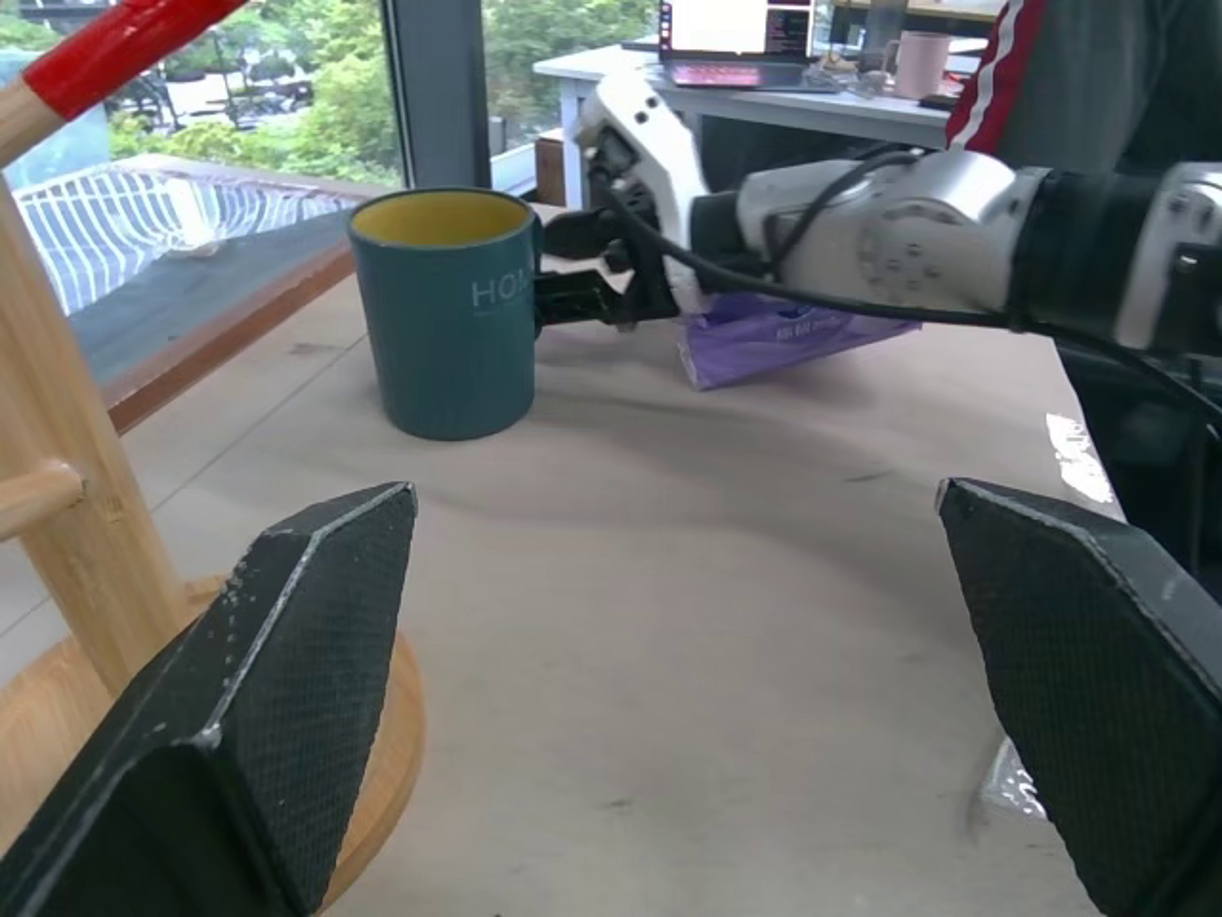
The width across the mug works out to 0.07 metres.
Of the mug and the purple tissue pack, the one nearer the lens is the mug.
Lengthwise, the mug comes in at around 0.12 metres.
